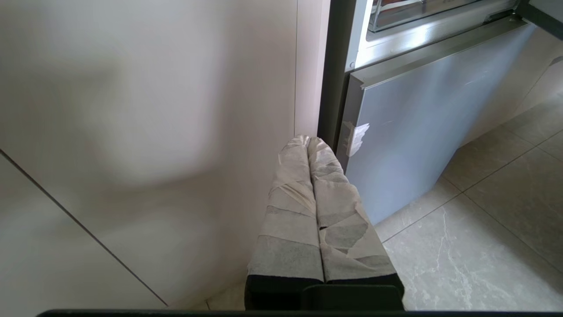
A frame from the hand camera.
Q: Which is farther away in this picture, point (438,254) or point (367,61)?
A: point (438,254)
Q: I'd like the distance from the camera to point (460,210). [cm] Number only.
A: 125.1
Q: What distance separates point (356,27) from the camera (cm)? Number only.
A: 50.6
